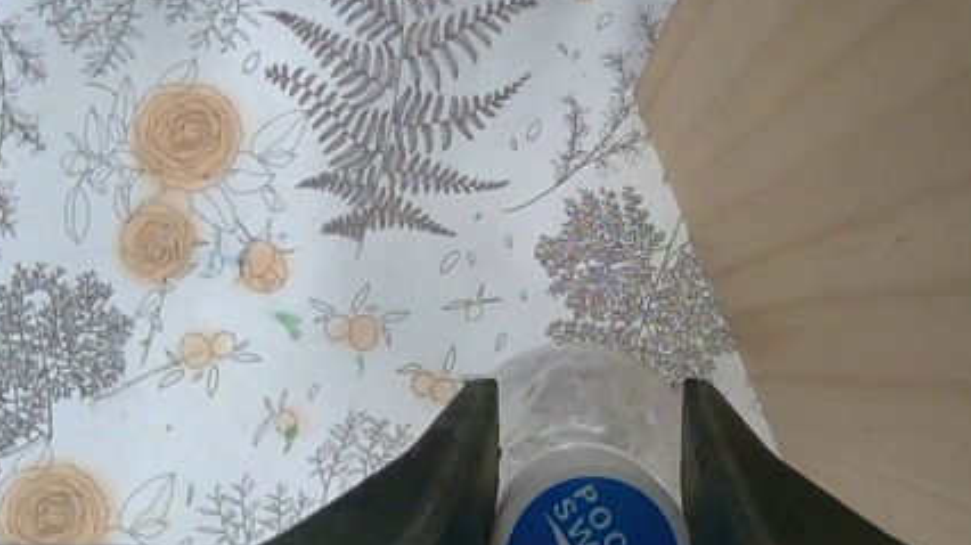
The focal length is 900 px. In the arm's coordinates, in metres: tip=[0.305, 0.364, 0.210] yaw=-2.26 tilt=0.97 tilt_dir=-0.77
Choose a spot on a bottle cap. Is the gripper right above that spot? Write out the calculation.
Bottle cap: at (591, 541)
Going straight down, the gripper lands at: (596, 403)
Gap right in the picture ≈ -0.004 m
Gap up in the picture ≈ -0.017 m
Picture right, in the arm's axes = (cos(yaw), sin(yaw)) = (cos(-2.26), sin(-2.26)) = (-0.636, -0.772)
Picture up, in the arm's axes = (-sin(yaw), cos(yaw)) = (0.772, -0.636)
Move = gap right · picture right + gap up · picture up = -0.004 · (-0.636, -0.772) + (-0.017) · (0.772, -0.636) = (-0.011, 0.014) m
Goal = tip + move = (0.305, 0.364) + (-0.011, 0.014) = (0.294, 0.378) m
Length of the move = √((-0.011)² + 0.014²) = 0.018 m
Lined up (within 0.02 m)? 0.018 < 0.02, so yes
